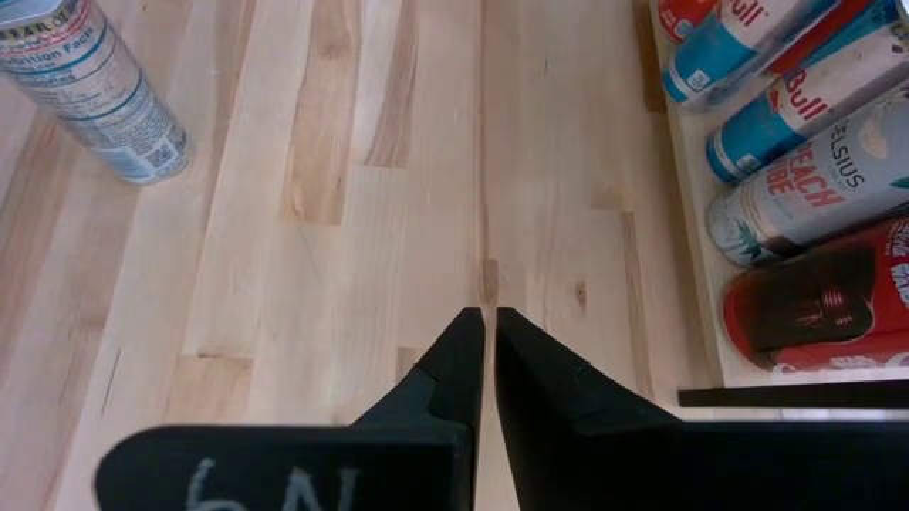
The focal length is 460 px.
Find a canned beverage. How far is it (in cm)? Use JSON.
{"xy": [67, 61], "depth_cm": 20.9}
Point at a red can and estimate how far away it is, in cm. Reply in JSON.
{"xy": [815, 310], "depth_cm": 22.2}
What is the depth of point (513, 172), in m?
0.354
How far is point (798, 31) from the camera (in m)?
0.263
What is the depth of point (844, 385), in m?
0.205
